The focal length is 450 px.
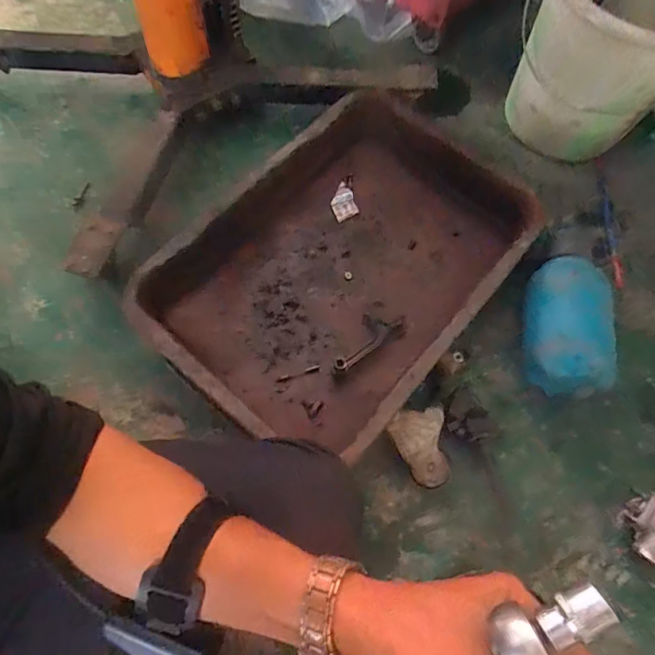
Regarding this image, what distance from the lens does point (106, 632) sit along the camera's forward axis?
279 mm

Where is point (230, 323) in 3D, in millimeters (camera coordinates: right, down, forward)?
(-164, -7, 766)

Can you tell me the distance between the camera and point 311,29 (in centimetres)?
102.0

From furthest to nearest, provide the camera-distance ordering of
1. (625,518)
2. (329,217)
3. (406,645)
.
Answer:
(329,217) > (625,518) > (406,645)

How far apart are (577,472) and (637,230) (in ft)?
1.647

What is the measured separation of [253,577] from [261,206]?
710 mm

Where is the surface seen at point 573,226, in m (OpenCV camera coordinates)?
(0.434, -0.179, 0.798)

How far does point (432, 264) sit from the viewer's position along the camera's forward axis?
0.839 metres

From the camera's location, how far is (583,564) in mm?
667

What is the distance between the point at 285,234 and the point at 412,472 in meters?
0.473

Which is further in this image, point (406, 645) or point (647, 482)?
point (647, 482)

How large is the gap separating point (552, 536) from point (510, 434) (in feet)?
0.513

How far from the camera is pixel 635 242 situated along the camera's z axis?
882 mm

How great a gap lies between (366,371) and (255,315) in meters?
0.215

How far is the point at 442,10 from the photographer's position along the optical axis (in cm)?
94.2

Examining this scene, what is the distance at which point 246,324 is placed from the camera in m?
0.775

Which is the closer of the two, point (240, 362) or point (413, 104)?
point (240, 362)

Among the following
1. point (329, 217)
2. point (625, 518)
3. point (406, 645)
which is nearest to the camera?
point (406, 645)

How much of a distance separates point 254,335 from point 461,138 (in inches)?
25.66

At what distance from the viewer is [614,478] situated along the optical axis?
70.8 cm

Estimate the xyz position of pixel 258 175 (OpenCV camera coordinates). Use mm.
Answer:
(-120, -265, 786)

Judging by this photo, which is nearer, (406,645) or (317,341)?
(406,645)

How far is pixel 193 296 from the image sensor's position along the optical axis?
2.493 ft
